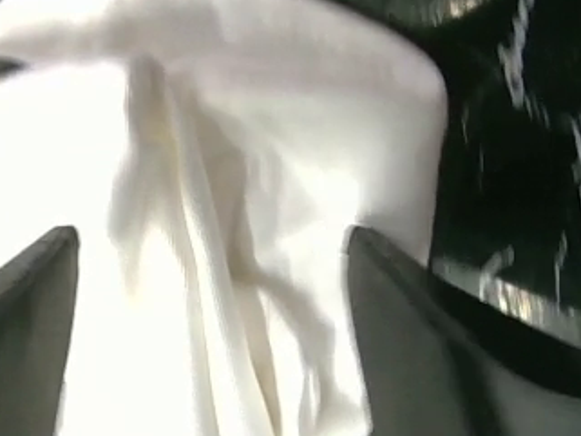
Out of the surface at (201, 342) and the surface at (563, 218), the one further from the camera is the surface at (201, 342).
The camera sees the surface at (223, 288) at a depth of sixteen centimetres.
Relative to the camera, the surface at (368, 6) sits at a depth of thirteen centimetres.
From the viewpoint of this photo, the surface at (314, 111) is thirteen centimetres away.
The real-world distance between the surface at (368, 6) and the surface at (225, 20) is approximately three centimetres.
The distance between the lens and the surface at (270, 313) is seventeen centimetres.
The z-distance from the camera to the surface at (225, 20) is fifteen centimetres.
